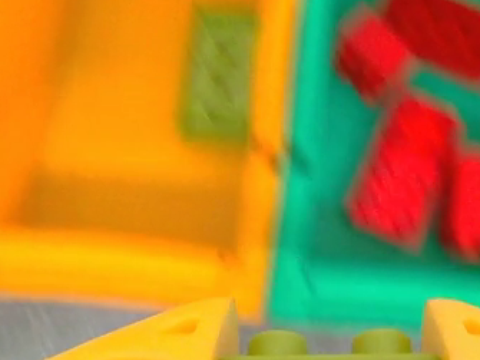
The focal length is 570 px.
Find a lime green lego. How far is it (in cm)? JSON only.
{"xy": [219, 65], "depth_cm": 26.8}
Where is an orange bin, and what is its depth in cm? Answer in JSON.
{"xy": [58, 182], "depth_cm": 25.6}
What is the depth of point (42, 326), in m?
0.24
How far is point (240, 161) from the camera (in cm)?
26.6
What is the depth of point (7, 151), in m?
0.23
